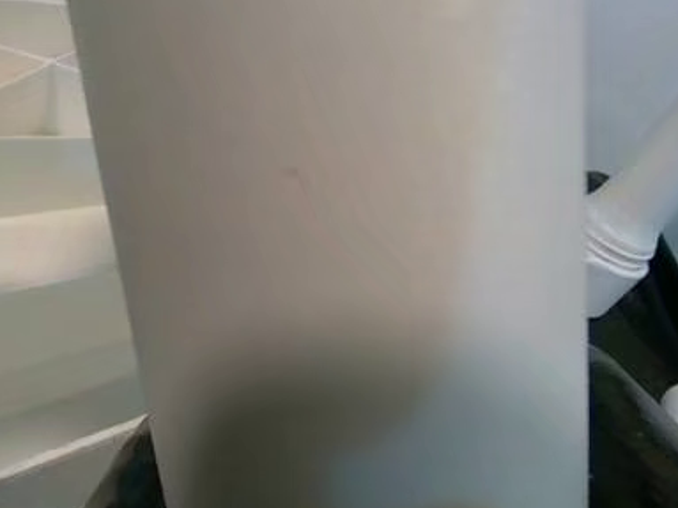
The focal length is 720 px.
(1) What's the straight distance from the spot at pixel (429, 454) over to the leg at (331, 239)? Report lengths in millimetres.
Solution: It comes to 18 millimetres.
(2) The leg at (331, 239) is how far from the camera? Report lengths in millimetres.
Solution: About 54 millimetres from the camera.
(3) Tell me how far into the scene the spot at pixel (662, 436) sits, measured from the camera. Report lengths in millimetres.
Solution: About 64 millimetres from the camera.
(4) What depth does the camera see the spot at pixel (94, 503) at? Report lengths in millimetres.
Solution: Somewhere near 63 millimetres.
